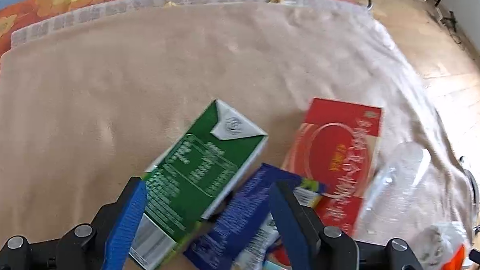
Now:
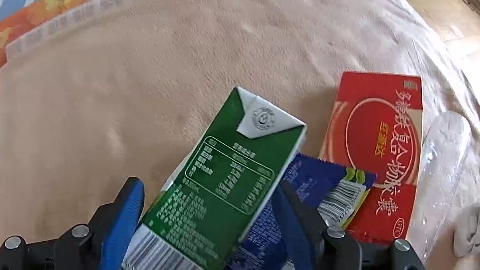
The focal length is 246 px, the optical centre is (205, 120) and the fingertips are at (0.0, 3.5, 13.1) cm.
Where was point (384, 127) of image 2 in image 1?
[341, 147]
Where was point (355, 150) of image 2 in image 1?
[314, 164]
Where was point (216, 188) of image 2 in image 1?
[189, 175]
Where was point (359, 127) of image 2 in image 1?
[319, 145]
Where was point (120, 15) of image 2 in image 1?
[122, 21]
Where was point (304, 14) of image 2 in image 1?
[288, 42]
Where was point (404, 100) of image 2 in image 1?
[363, 127]
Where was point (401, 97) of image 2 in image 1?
[361, 124]
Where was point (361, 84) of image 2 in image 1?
[327, 109]
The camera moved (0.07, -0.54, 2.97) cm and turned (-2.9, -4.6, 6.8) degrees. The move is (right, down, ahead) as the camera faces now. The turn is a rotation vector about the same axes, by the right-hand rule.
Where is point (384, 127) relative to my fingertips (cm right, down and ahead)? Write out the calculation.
Match in image 1: (341, 147)
Lens distortion: too large to triangulate
Depth ≈ 13.8 cm
Right of the camera ≈ 12.4 cm
Down from the camera ≈ 0.5 cm
Offset = (right, down, depth) − fingertips = (12.4, 0.5, 13.8) − (0.0, 3.5, 13.1) = (12.4, -3.0, 0.7) cm
Would closing now pinch that exact spot? no
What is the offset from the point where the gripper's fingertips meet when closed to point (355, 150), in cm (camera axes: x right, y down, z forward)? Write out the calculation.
Match in image 1: (314, 164)
Lens distortion: too large to triangulate
Depth ≈ 14.2 cm
Right of the camera ≈ 10.1 cm
Down from the camera ≈ 2.0 cm
Offset = (right, down, depth) − fingertips = (10.1, 2.0, 14.2) − (0.0, 3.5, 13.1) = (10.1, -1.5, 1.1) cm
Would closing now pinch that exact spot? no
